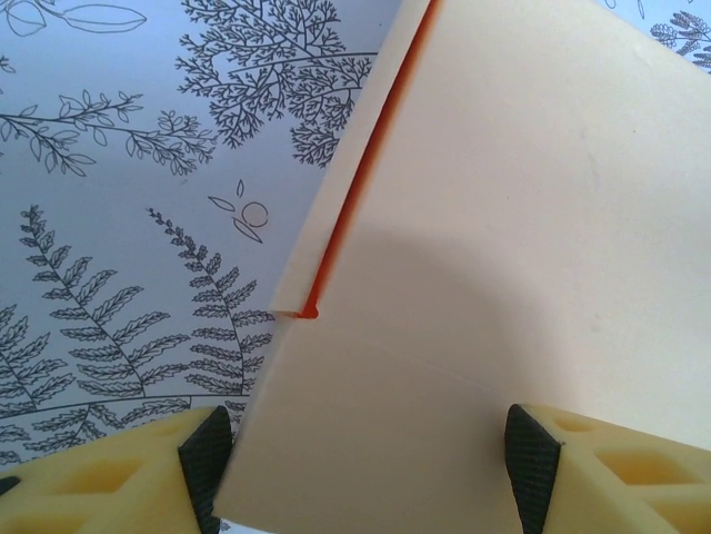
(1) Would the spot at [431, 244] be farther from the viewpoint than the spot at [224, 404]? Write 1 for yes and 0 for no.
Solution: 0
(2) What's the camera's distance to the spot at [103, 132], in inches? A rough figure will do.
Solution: 5in.
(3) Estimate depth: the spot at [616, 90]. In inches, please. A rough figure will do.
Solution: 5in.
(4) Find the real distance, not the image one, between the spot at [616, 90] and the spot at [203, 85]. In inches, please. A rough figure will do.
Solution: 5in.
